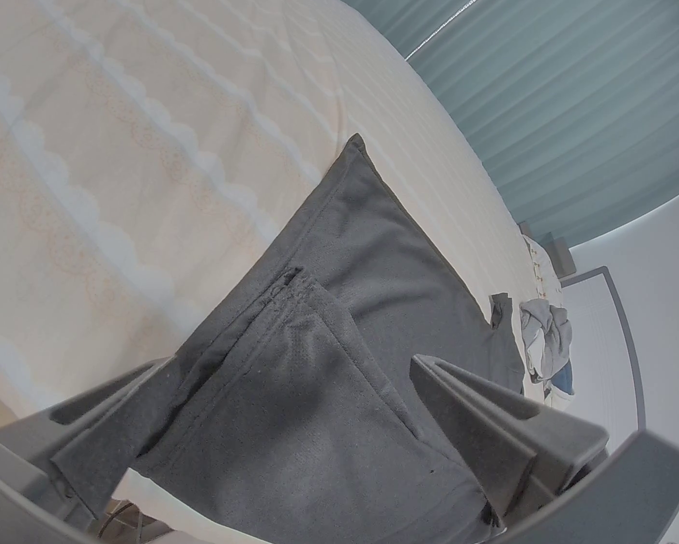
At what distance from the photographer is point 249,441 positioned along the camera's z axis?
103mm

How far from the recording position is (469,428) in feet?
0.213

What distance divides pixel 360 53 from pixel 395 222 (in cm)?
48.2

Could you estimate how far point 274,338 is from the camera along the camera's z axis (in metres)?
0.130

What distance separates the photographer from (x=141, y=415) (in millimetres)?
60

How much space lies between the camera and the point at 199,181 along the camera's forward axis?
0.421 feet

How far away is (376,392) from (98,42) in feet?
1.092

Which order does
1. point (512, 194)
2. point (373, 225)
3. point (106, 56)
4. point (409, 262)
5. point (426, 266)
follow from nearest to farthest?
point (106, 56) → point (373, 225) → point (409, 262) → point (426, 266) → point (512, 194)

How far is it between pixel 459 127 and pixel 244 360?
175.4cm

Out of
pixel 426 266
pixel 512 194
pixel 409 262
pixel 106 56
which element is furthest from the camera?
pixel 512 194

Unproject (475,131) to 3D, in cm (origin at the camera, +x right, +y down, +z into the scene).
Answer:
(88.2, -83.5, 134.9)

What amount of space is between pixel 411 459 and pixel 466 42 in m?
1.776

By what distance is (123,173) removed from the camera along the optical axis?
0.315 feet

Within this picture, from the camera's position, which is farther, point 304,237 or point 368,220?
point 368,220

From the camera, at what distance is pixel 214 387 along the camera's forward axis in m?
0.099

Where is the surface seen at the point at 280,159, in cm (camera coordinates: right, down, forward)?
(-4.5, -8.8, 18.1)

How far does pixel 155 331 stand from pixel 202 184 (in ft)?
0.289

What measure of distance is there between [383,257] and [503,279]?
52.1 cm

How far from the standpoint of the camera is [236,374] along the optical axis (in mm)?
109

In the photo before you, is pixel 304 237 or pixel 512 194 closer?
pixel 304 237

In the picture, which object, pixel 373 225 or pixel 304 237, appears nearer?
pixel 304 237

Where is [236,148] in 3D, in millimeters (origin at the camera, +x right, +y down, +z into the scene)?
(-71, -87, 153)

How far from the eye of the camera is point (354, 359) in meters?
0.163
